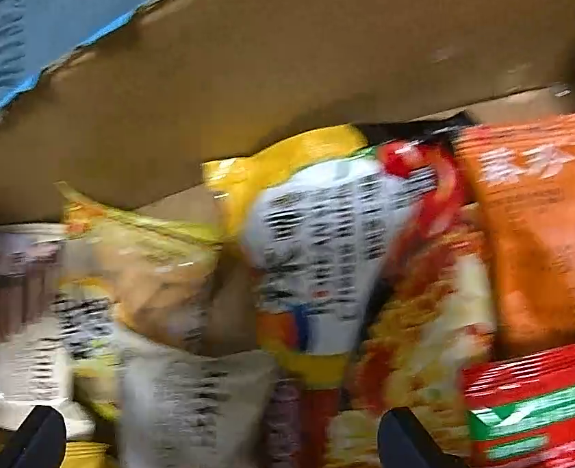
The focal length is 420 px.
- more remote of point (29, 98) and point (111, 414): point (111, 414)
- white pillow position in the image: white pillow not found
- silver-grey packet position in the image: (196, 432)
